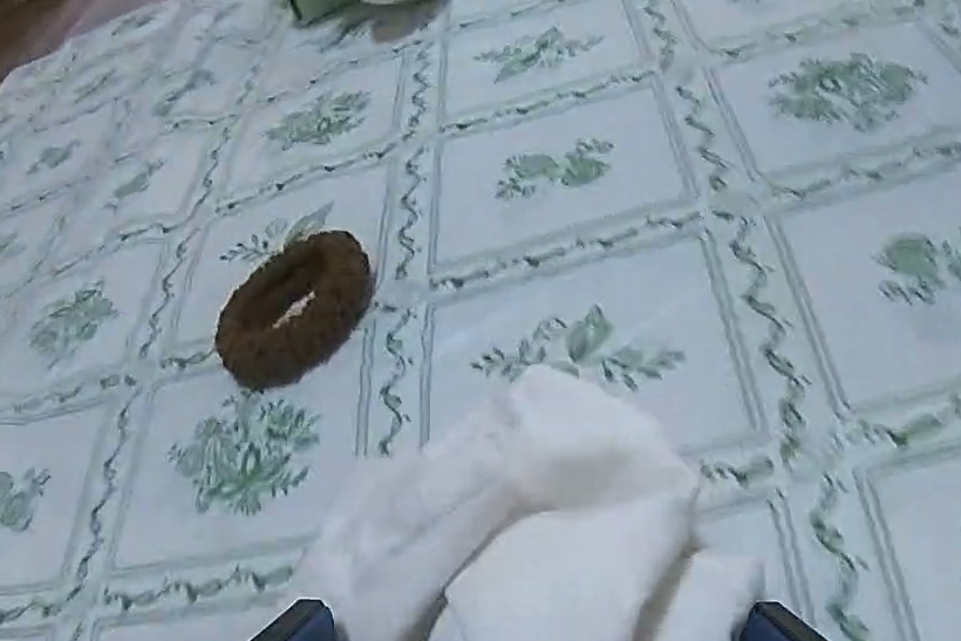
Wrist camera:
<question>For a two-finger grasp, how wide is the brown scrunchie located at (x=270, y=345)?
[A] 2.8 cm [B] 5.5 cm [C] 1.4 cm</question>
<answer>B</answer>
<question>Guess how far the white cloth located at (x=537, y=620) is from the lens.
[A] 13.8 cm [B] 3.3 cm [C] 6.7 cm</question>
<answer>A</answer>
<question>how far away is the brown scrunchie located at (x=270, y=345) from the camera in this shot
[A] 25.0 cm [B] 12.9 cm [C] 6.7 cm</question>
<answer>A</answer>
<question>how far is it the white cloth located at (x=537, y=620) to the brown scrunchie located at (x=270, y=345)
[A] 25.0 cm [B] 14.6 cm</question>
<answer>B</answer>
